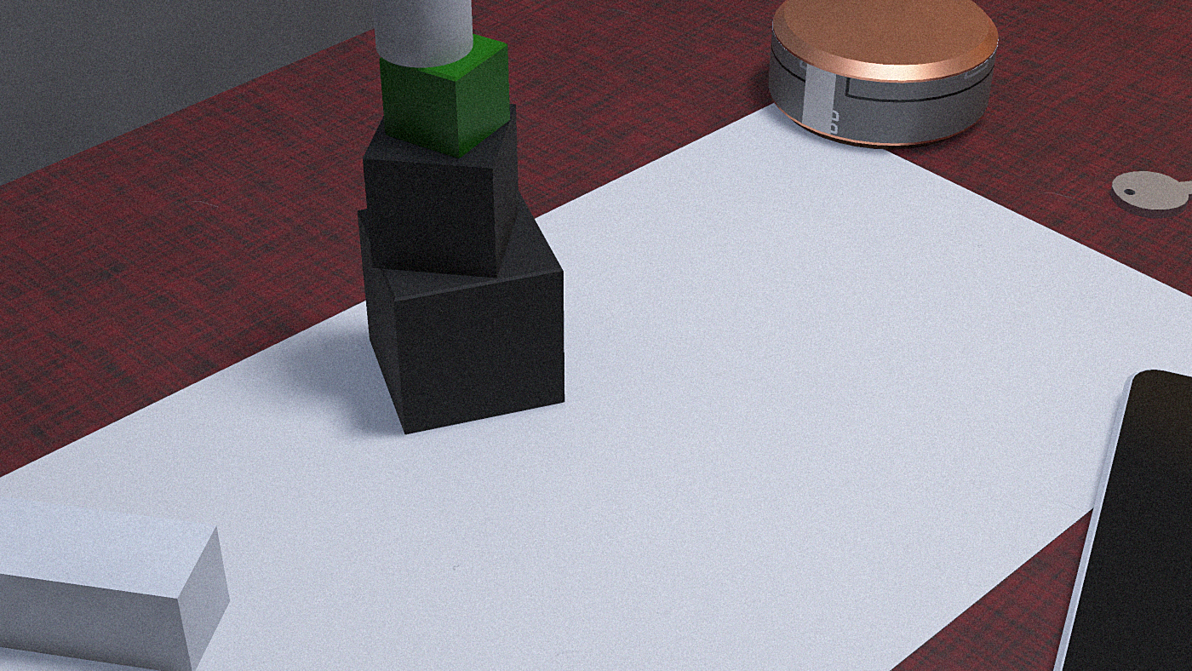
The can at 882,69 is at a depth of sixty-one centimetres.
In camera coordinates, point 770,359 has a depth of fifty-three centimetres.
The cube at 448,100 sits forty-five centimetres from the camera.
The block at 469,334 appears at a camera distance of forty-eight centimetres.
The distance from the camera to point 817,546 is forty-six centimetres.
